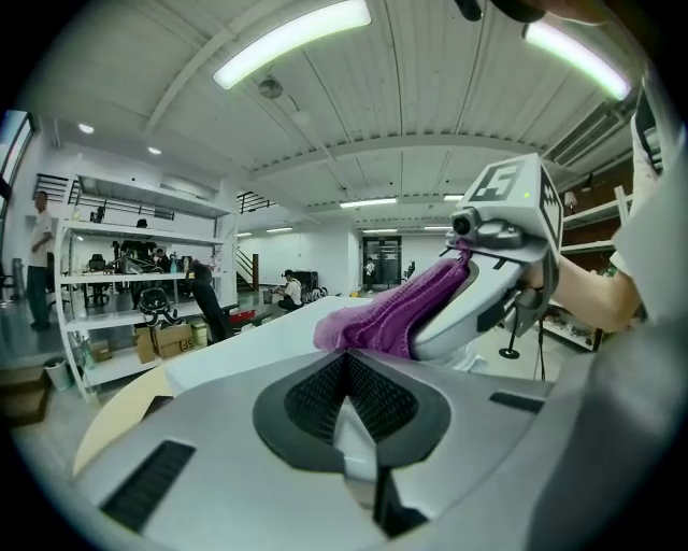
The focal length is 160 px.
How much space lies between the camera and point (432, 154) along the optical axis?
2097mm

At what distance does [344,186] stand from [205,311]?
3380 millimetres

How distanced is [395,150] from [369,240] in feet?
11.426

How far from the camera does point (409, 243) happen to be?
508.3cm

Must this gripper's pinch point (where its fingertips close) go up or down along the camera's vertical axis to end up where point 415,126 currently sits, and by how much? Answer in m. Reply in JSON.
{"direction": "up", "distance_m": 1.912}

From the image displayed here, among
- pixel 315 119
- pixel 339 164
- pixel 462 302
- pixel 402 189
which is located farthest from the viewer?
pixel 402 189

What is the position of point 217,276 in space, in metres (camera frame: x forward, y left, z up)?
(1.816, 1.664, -0.076)

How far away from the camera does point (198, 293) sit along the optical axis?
1020mm

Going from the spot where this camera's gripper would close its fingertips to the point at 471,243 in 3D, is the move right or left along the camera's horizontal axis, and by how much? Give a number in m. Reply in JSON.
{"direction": "right", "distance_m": 0.106}

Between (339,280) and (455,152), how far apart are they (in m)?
4.194

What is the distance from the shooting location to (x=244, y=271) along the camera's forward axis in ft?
17.728

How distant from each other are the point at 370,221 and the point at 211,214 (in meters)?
4.285

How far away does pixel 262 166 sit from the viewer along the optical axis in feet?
8.100

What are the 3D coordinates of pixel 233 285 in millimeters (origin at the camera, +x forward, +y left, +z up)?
(2115, 1627, -228)

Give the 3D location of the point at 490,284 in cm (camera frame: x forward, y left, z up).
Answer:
(8.9, -10.0, -1.0)

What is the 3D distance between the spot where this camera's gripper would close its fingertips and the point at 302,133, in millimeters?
2618

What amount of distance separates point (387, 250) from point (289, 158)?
386.5cm

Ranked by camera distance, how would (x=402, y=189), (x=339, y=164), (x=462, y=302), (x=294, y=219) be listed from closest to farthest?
(x=462, y=302) → (x=339, y=164) → (x=402, y=189) → (x=294, y=219)

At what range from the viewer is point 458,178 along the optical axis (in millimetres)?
2625

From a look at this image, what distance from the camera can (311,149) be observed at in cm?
213.6

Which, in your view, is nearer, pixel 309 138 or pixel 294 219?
pixel 309 138

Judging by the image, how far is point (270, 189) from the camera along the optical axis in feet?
10.415

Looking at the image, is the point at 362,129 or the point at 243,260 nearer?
the point at 362,129

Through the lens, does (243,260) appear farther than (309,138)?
Yes

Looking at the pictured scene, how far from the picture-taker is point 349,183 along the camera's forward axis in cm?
327.4

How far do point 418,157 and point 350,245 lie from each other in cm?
310.7

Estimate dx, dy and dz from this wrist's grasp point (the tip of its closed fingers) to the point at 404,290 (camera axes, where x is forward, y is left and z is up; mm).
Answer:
(2, -35, 39)
